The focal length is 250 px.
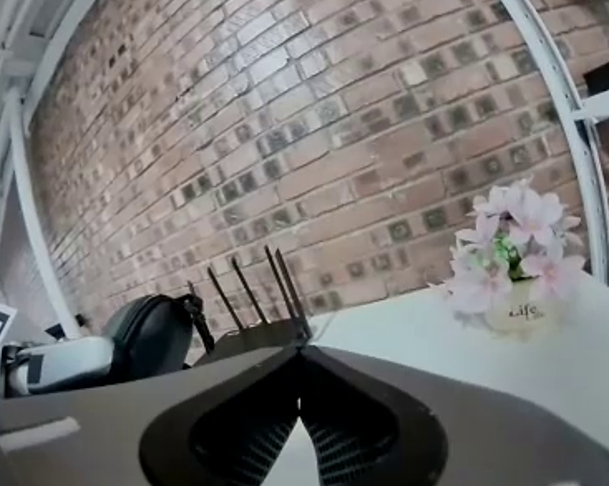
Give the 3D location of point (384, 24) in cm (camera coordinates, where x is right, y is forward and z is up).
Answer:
(17.5, 41.4, 46.6)

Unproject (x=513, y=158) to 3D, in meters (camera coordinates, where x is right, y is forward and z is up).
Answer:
(0.425, 0.406, 0.165)

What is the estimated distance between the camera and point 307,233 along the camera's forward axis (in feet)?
1.974

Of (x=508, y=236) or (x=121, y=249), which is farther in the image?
(x=121, y=249)

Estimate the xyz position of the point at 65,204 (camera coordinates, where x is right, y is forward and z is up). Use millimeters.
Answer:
(-1299, 1036, 188)

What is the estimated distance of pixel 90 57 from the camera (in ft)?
2.402

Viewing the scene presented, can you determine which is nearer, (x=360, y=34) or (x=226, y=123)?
(x=360, y=34)

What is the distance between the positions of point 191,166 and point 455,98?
68.9 centimetres

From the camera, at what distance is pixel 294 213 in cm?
60.0

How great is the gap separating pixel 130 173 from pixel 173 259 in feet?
1.180

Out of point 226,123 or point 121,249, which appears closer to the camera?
point 226,123

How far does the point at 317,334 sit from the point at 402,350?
21.6 cm

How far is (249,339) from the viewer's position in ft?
1.804

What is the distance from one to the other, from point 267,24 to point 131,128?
0.590m

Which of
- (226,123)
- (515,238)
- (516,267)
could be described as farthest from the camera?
(226,123)

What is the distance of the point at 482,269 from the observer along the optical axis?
0.871 feet

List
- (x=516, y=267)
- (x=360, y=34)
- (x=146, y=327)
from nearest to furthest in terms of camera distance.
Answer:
1. (x=146, y=327)
2. (x=516, y=267)
3. (x=360, y=34)

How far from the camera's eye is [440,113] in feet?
1.425

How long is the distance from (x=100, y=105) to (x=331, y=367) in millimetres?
1240

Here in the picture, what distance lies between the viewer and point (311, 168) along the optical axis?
55.7 cm

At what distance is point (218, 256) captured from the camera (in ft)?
2.353

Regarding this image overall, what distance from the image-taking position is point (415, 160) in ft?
1.565

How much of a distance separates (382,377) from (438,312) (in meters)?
0.425
